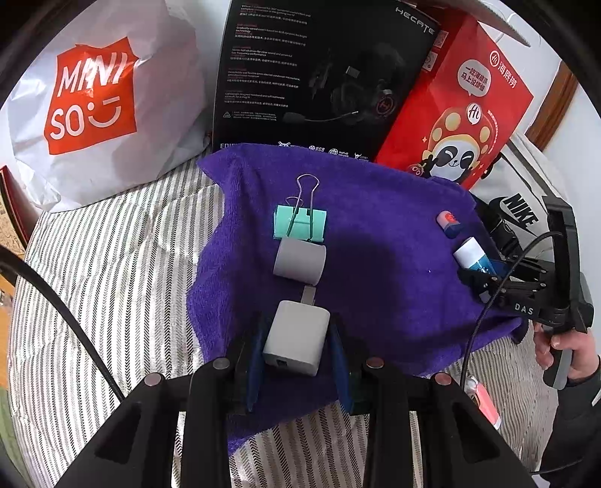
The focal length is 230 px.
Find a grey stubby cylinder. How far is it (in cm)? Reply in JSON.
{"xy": [299, 262], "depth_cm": 15.1}
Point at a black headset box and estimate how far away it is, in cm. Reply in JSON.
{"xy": [319, 75], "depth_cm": 17.2}
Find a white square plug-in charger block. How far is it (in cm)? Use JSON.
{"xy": [297, 338], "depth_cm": 9.9}
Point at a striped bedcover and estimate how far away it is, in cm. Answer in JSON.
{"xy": [113, 282], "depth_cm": 13.6}
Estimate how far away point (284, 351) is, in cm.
9.5
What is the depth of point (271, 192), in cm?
20.6
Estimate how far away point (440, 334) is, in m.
0.175
